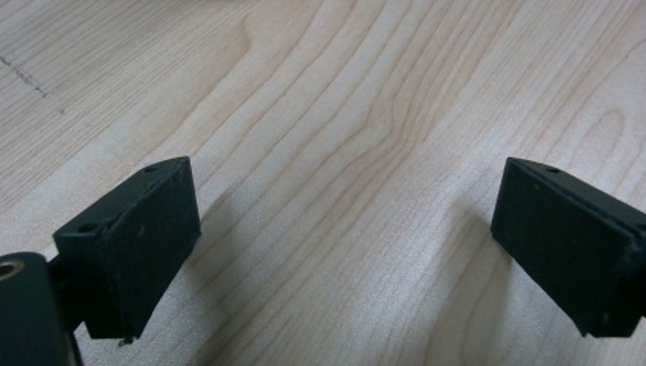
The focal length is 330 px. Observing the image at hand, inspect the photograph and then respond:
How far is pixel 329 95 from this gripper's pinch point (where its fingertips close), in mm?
35

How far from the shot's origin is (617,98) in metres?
0.12

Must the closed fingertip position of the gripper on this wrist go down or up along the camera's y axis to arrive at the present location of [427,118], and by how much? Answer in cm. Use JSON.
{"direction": "up", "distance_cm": 2.5}

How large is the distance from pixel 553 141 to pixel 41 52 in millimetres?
188

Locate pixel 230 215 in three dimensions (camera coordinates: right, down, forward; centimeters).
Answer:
(-2.8, 1.0, 10.1)

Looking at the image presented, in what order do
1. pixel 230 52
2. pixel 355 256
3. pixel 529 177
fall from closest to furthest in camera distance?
1. pixel 529 177
2. pixel 355 256
3. pixel 230 52

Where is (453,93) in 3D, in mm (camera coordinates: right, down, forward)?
(47, -32, 119)

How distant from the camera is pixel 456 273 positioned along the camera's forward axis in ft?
0.31

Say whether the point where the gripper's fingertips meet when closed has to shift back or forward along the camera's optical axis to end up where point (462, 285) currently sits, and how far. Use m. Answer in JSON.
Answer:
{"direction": "back", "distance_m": 0.018}

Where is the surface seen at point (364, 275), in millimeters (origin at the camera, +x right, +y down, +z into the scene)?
(12, 26, 95)

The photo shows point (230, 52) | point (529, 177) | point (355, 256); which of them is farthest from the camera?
point (230, 52)

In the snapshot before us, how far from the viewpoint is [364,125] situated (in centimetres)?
11.3

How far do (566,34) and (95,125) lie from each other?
0.591 feet

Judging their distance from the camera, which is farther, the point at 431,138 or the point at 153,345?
the point at 431,138

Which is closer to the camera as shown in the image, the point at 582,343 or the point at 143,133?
the point at 582,343

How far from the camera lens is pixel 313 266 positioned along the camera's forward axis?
0.10m

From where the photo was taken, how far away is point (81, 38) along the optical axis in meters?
0.13

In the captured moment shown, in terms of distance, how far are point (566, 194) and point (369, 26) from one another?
0.10 m

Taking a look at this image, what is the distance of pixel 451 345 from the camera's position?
88mm

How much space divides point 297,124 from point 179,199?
0.05m

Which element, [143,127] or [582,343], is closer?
[582,343]

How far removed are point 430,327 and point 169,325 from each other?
2.78 inches

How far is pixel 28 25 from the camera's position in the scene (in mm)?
129

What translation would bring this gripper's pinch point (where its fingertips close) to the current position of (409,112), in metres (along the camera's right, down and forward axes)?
(0.020, -0.027, 0.004)

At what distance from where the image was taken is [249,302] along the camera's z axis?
9.2 centimetres

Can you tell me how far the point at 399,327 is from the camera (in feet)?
0.29
